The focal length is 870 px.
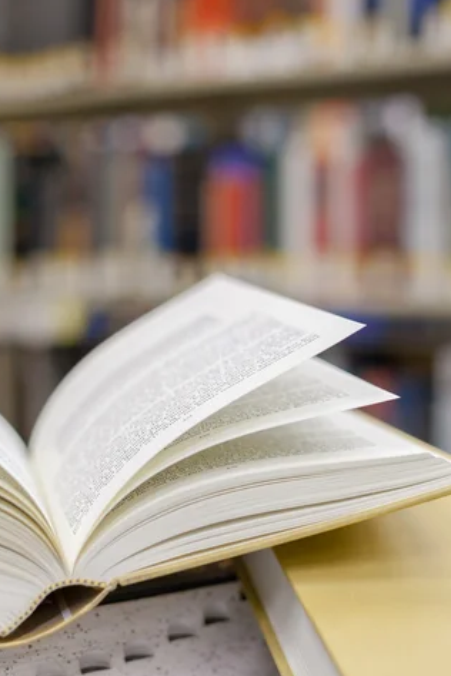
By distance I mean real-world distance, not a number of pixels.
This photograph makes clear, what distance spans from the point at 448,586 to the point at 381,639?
0.20 ft

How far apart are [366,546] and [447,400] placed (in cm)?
93

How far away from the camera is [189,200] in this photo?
153 centimetres

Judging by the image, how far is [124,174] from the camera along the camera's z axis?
1.57 m

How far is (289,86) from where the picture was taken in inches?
60.3

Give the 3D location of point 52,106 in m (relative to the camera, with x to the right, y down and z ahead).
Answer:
(-0.35, -0.46, 1.76)

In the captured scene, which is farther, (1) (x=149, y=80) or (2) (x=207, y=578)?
(1) (x=149, y=80)

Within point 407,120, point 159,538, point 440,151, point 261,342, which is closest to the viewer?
point 159,538

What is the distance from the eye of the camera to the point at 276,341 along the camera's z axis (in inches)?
17.0

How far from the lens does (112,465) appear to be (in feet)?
1.29

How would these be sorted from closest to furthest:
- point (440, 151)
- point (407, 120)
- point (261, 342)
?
point (261, 342)
point (440, 151)
point (407, 120)

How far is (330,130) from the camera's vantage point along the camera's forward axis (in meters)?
1.51

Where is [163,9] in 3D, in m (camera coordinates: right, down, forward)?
(-0.11, -0.56, 1.49)

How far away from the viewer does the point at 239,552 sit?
37cm

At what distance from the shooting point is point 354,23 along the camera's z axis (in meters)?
1.36

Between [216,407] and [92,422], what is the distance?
0.45 feet

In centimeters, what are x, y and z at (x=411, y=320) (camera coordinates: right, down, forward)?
(35, -3, 164)

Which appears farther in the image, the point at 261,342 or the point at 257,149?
the point at 257,149

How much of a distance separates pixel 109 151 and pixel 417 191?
1.87 ft

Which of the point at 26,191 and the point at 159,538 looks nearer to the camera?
the point at 159,538

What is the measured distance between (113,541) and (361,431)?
15cm

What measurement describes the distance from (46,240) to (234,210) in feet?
1.27

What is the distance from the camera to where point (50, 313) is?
163 centimetres
